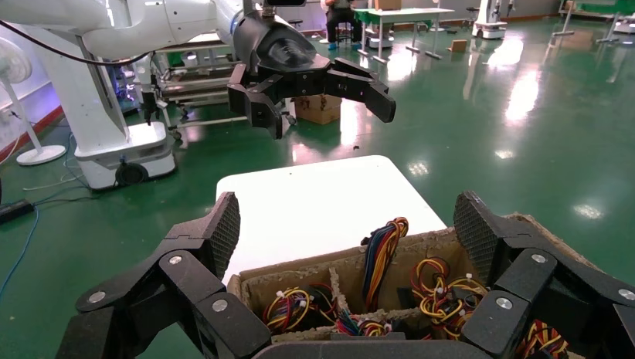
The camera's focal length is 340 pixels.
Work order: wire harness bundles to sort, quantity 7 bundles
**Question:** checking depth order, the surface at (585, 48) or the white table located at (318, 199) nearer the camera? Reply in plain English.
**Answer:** The white table located at (318, 199) sits closer.

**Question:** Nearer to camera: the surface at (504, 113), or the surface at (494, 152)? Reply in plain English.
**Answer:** The closer one is the surface at (494, 152).

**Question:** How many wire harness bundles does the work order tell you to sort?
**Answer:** The work order says to sort 7 bundles.

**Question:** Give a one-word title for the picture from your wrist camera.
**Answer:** Workshop

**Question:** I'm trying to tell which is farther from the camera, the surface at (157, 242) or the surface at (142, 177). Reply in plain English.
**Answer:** Looks like the surface at (142, 177).

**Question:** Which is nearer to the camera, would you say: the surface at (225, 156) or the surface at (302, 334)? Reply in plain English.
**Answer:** The surface at (302, 334) is closer.

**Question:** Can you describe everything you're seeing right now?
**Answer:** I'm looking between my black gripper fingers at a divided cardboard box holding bundles of colourful wires, with a plain white surface just beyond it. Another robot arm with a black gripper reaches in from above. Behind it is a large indoor space with a shiny green floor, more equipment and a seated person.

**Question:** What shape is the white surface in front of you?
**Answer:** It looks rectangular, with rounded corners.

